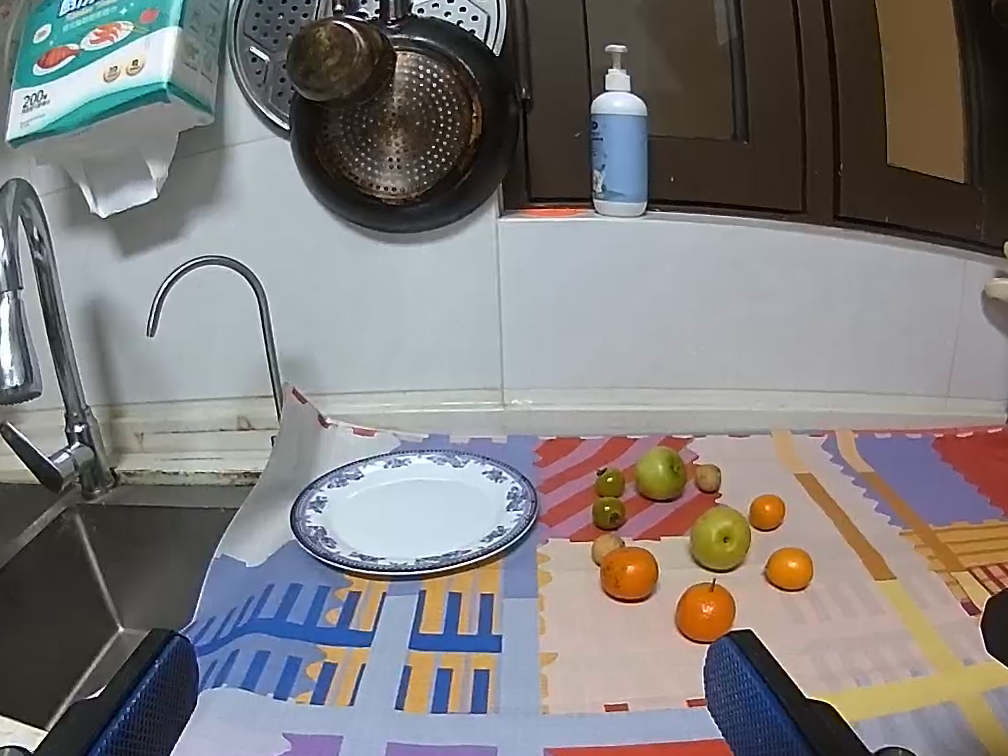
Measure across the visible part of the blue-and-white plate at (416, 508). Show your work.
Physical size: about 21.7 cm
Opposite edges: (291, 516), (537, 509)
Size in the image = sqrt((537 - 291)^2 + (516 - 509)^2) = 246 px
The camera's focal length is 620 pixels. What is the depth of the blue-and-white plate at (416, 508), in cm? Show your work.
Depth = focal length * physical size / size in the image = 620 * 21.7 / 246 = 54.7 cm
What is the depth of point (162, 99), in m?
0.450
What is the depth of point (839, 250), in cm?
55.4
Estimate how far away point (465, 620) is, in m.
0.419
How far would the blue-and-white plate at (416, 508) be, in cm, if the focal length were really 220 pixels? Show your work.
Depth = focal length * physical size / size in the image = 220 * 21.7 / 246 = 19.4 cm
